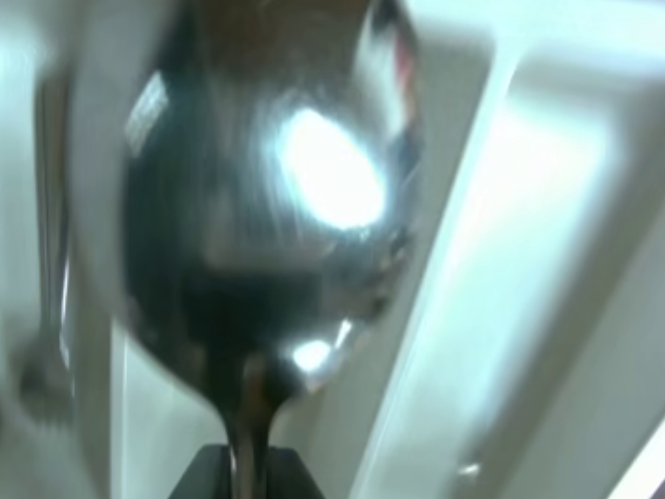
Q1. i need the depth for pixel (123, 406)
A: 25 centimetres
B: 13 centimetres
A1. A

Q2. i need the depth for pixel (269, 205)
A: 2 centimetres
B: 4 centimetres
C: 6 centimetres
D: 3 centimetres
A2. C

Q3. i need the depth for pixel (524, 220)
A: 25 centimetres
B: 61 centimetres
C: 96 centimetres
D: 39 centimetres
A3. A

Q4. i need the depth for pixel (656, 250)
A: 15 centimetres
B: 25 centimetres
A4. B

Q5. i need the depth for pixel (88, 358)
A: 5 centimetres
B: 27 centimetres
C: 15 centimetres
D: 9 centimetres
A5. B

Q6. i need the depth for pixel (157, 296)
A: 3 centimetres
B: 7 centimetres
A6. B

